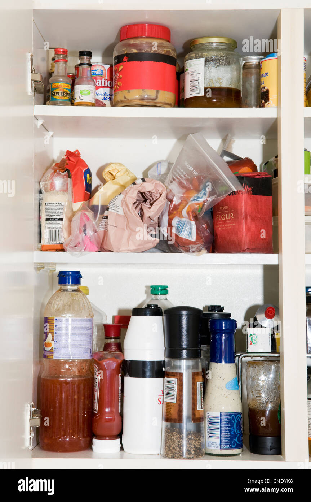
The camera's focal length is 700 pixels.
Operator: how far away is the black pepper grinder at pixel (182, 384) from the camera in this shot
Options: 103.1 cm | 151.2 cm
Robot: 103.1 cm
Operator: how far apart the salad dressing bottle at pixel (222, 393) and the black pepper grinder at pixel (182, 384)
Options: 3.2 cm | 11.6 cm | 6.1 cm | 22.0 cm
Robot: 6.1 cm
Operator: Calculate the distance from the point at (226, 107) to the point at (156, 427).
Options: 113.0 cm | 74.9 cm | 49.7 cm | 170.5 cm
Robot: 49.7 cm
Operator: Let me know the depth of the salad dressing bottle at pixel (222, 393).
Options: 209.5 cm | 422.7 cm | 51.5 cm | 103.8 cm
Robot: 103.8 cm
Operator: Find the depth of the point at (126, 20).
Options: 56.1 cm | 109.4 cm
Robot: 109.4 cm
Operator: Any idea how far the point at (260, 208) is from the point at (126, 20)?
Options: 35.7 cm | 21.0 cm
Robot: 35.7 cm
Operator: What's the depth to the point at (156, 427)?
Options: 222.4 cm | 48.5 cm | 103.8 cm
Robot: 103.8 cm
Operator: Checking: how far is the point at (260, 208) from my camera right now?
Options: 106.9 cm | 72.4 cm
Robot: 106.9 cm
